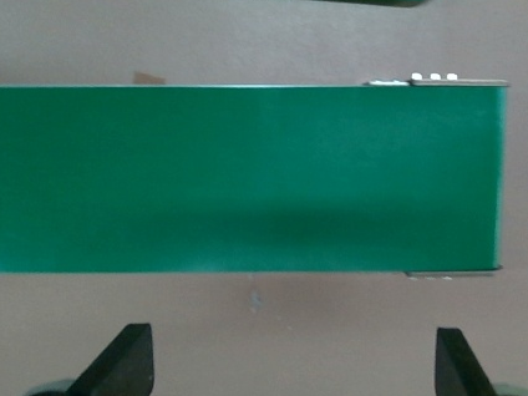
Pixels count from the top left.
Vertically, in the gripper's view, how far is the belt located at (216,176) from the jaws' center line, in metres? Tell me briefly.
Nudge it 0.025 metres up.
teleop check: sideways distance from claw to the belt located at (216,176), in metres? Tell me briefly.
Roughly 0.077 metres left.
For this image, determine the depth of the belt located at (216,176). [metres] Tell me briefly.
The belt located at (216,176) sits about 0.378 metres away.
